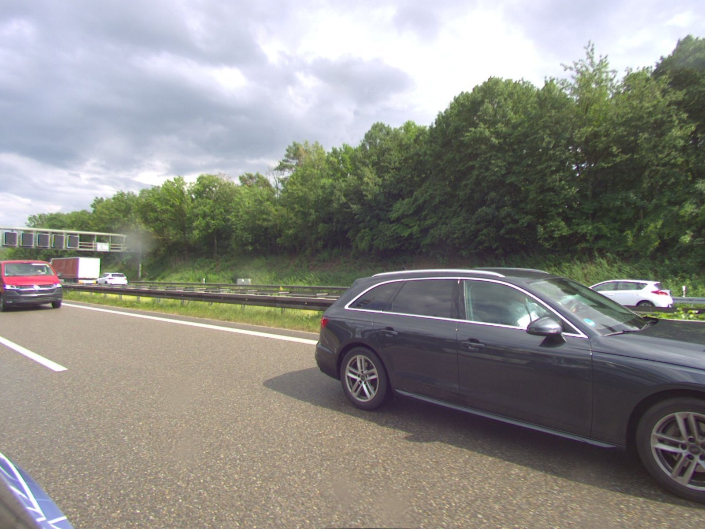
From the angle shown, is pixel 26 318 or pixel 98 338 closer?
pixel 98 338

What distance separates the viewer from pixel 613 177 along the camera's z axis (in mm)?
31503

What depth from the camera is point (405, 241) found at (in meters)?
44.8

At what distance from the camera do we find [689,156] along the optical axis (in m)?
29.6

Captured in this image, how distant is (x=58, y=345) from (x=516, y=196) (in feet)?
108

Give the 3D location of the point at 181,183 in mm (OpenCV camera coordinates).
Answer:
(-28962, -13387, 75820)

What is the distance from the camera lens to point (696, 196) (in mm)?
27832

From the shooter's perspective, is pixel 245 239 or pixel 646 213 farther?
pixel 245 239

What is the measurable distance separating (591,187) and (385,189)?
22492mm

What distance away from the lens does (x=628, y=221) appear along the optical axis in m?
32.0

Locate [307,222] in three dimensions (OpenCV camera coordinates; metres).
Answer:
(-5.67, -5.25, 56.40)

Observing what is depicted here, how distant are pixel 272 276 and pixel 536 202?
31.9 meters

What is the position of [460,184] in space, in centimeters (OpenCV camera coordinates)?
(981, -707, 3954)

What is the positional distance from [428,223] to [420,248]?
2.41 metres

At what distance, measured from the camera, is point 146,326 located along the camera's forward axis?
12068 mm

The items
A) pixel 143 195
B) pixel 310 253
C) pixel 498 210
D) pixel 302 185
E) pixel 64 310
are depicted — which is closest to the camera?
pixel 64 310

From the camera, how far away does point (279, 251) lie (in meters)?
61.7

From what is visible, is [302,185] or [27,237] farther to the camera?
[27,237]

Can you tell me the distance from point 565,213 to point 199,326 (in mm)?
30097

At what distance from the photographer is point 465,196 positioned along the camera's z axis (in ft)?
125

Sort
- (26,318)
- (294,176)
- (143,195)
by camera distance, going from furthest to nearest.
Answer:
(143,195) > (294,176) > (26,318)

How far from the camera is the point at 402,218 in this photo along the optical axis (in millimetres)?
43674

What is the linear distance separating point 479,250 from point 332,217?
24.3 meters
